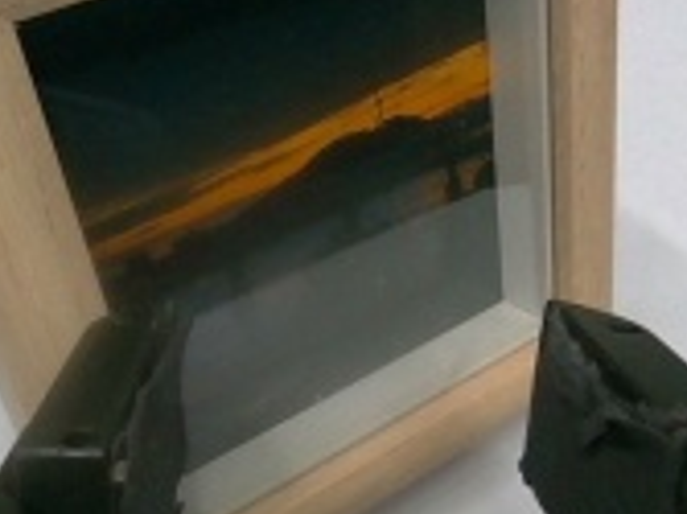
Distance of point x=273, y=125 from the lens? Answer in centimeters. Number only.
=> 14.1
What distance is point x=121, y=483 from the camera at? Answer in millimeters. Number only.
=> 73
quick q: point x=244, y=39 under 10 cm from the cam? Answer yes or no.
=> No.
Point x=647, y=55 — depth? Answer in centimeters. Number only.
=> 29.8
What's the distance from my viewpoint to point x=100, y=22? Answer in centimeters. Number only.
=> 11.7
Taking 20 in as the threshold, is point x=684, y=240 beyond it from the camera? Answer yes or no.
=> No.
